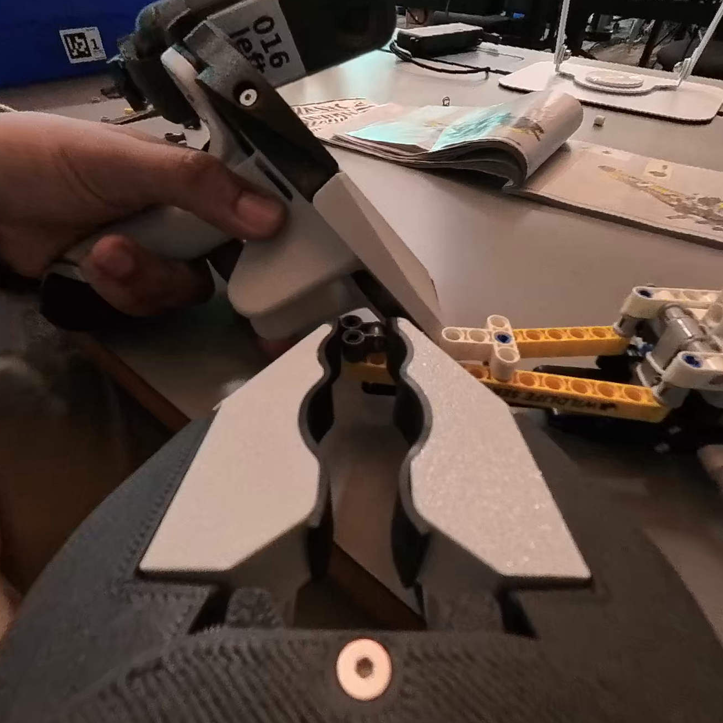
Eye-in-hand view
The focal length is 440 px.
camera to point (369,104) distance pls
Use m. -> 0.453 meters
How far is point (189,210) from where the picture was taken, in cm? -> 15.6 centimeters
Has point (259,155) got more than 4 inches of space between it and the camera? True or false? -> true
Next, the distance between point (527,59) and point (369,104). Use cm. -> 32.9 centimeters
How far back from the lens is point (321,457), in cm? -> 15.5 centimeters
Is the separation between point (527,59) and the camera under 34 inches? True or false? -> true
